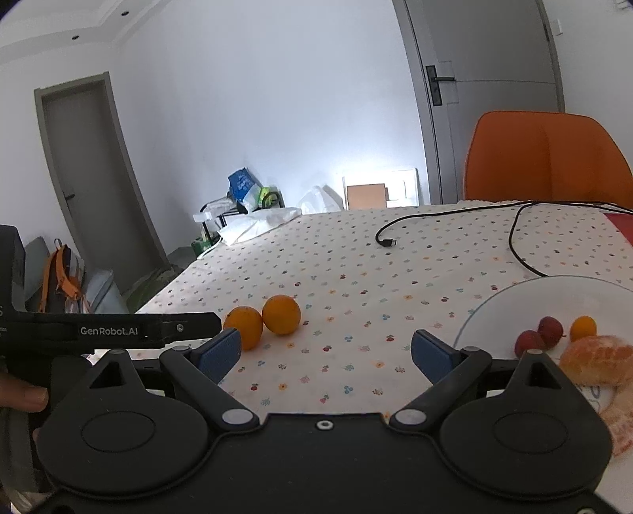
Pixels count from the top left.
Question: Which object lies further away from the lens, the small orange fruit at pixel x=280, y=313 or the white plate at pixel x=517, y=309? Answer in a sentence.
Answer: The small orange fruit is further away.

Question: How about the small orange fruit at pixel x=280, y=313, does it exceed 9 centimeters across? Yes or no?
Answer: No.

Question: What's the length of the vector from the white plate at pixel x=517, y=309 to the small orange fruit at pixel x=280, y=313? Tell me briefly.
Answer: Approximately 20.9 centimeters.

